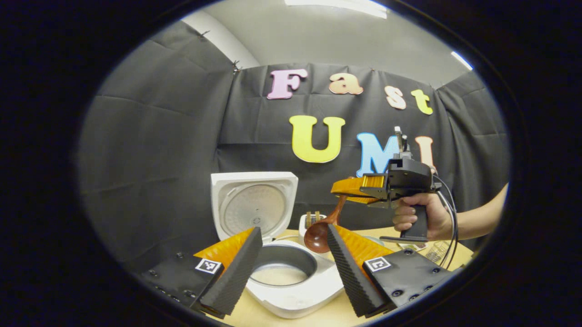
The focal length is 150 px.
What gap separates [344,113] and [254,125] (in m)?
0.61

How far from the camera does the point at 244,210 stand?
358 mm

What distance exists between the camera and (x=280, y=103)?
92.0cm

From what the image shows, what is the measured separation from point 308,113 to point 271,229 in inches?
31.60

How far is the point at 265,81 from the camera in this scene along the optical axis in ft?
3.10

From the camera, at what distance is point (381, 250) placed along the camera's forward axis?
0.08 m

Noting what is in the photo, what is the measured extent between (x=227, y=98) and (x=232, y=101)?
61 millimetres

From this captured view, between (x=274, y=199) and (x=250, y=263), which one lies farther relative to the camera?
(x=274, y=199)

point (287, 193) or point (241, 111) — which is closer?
point (287, 193)

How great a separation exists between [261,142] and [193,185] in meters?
0.53

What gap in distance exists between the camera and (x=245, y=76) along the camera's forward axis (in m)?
0.97

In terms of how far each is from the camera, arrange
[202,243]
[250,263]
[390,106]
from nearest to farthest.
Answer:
[250,263]
[202,243]
[390,106]

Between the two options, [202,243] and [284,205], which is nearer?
[284,205]

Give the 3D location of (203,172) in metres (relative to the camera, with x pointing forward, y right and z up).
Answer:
(0.795, -0.563, -0.044)

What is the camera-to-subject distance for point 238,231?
1.209 ft

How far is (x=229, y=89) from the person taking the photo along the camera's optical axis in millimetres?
960

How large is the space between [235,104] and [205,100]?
0.834 feet

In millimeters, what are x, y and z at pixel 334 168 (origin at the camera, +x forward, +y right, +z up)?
(861, 257, -14)

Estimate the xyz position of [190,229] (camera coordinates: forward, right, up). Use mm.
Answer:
(638, -615, -436)

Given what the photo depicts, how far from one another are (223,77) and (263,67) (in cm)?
34.9

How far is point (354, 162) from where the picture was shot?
84.2cm

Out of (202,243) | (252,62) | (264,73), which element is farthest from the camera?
(252,62)

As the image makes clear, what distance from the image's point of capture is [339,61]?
1.69 metres
